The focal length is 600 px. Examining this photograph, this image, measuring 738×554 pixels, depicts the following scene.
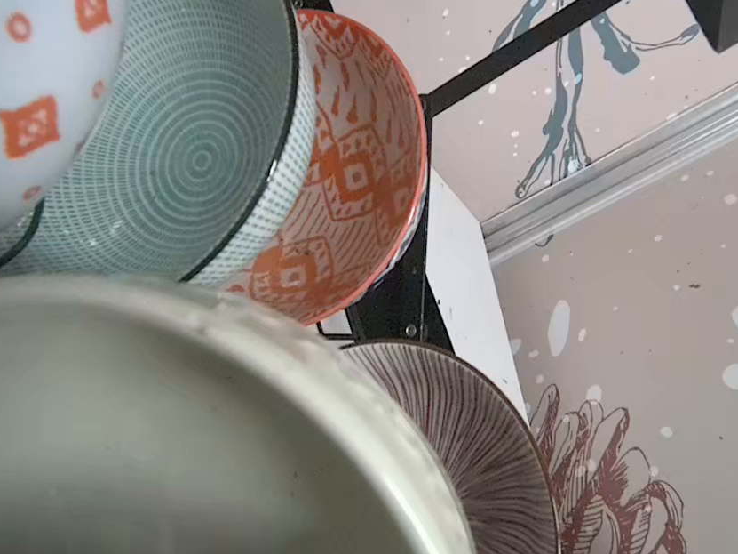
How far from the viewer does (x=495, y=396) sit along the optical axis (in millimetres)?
185

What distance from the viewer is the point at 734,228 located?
591 millimetres

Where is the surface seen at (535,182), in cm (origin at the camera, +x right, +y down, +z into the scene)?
(21.3, -11.1, 72.9)

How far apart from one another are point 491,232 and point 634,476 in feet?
1.09

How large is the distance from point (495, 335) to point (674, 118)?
33.5 centimetres

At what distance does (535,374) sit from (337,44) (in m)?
0.54

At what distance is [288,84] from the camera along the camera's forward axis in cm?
16.4

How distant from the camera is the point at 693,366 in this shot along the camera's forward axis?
0.56m

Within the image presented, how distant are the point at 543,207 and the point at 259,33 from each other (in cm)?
62.4

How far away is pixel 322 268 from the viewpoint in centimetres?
21.5

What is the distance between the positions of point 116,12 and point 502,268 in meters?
0.69

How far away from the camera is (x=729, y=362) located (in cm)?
54.3

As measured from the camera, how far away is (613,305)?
647 millimetres

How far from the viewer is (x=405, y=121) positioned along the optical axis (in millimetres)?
208

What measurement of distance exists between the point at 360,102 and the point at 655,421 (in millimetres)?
499

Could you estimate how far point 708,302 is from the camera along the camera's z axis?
22.78 inches

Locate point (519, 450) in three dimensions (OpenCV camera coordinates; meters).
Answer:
(0.049, 0.052, 0.188)

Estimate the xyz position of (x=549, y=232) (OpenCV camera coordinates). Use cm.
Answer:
(23.5, -5.4, 74.2)
